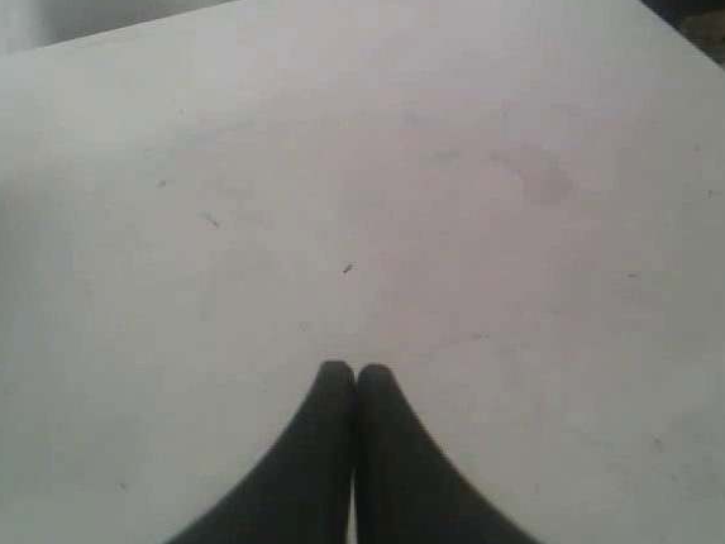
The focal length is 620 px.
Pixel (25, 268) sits 39 centimeters from the camera.
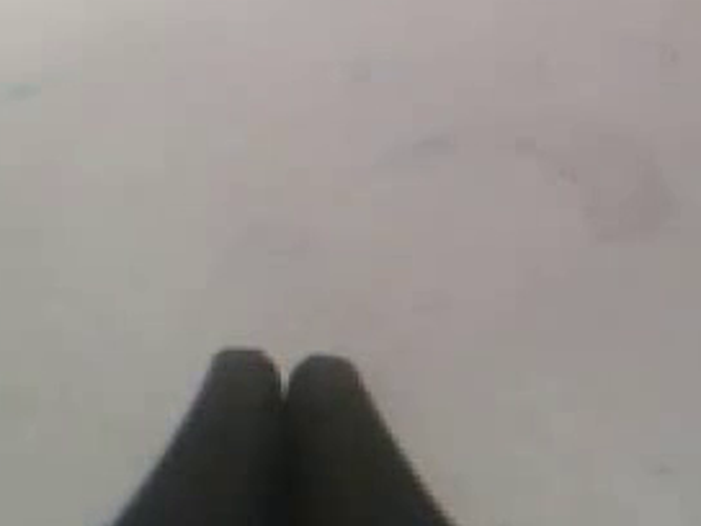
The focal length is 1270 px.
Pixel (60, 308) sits 39 centimeters from the camera.
